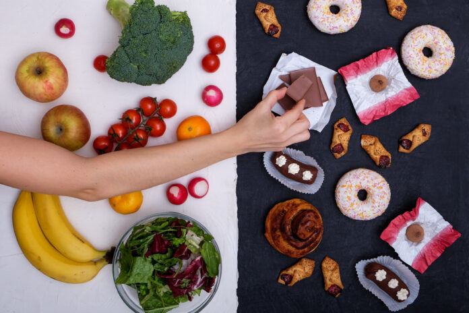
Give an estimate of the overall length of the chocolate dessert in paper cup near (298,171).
10.1 cm
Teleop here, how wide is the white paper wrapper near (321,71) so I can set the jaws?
10.8 cm
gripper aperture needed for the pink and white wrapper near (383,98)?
9.9 cm
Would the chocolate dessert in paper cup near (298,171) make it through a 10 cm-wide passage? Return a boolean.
true
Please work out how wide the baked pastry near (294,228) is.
8.9 cm
